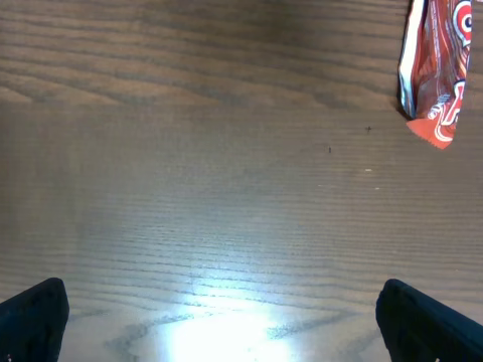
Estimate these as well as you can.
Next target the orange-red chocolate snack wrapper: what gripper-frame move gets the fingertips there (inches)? Right by 7.1 inches; up by 1.6 inches; forward by 8.5 inches
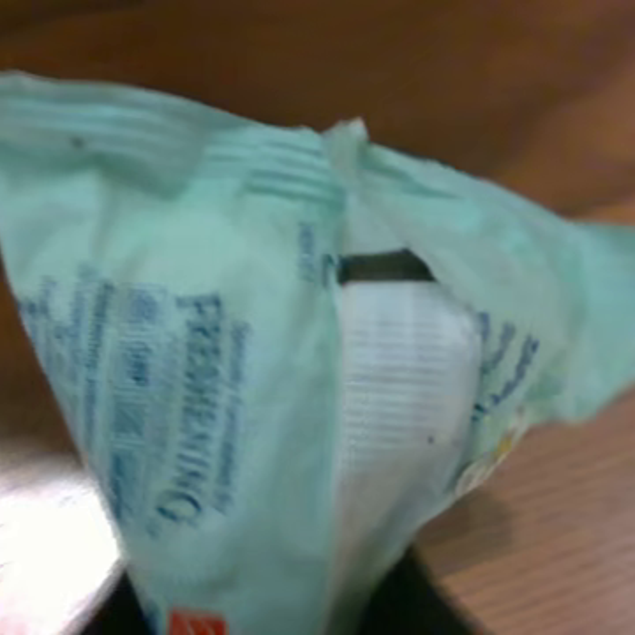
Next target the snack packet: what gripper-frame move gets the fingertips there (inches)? Right by 0.2 inches; up by 1.3 inches; back by 0.6 inches
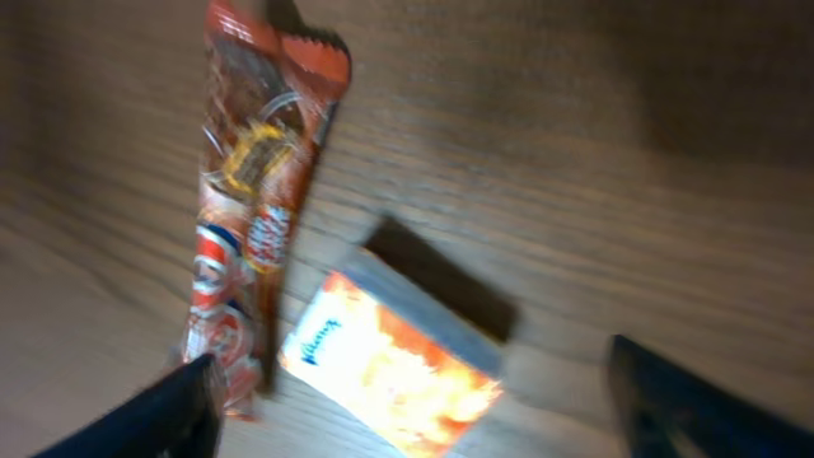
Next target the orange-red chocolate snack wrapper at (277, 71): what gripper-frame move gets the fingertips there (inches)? Left by 1.8 inches; up by 2.4 inches; forward by 3.3 inches
